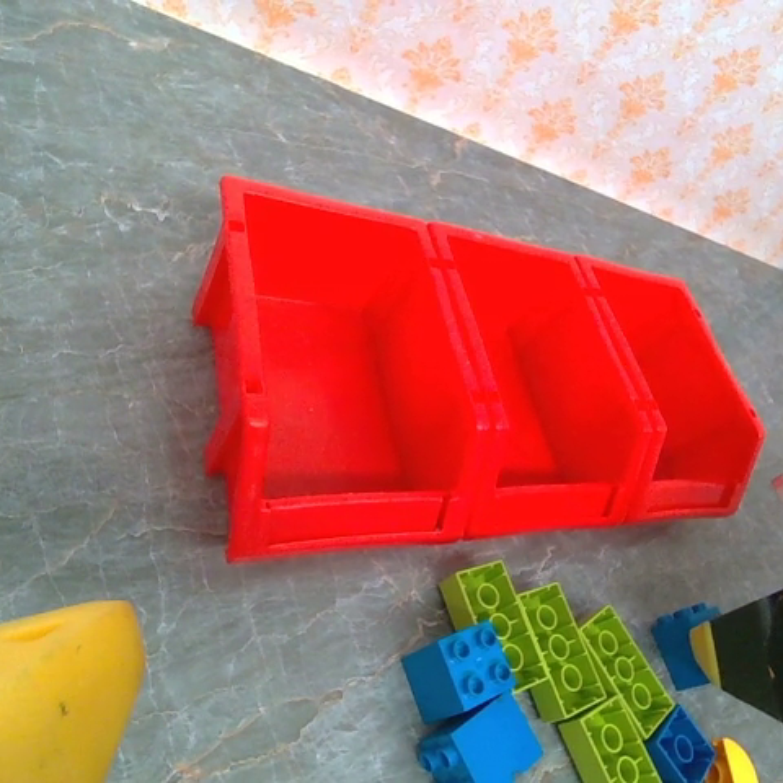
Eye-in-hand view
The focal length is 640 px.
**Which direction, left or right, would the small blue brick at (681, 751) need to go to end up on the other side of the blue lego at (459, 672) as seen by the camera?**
left

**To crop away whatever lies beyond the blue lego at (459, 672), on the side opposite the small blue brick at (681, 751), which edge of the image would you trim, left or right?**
left

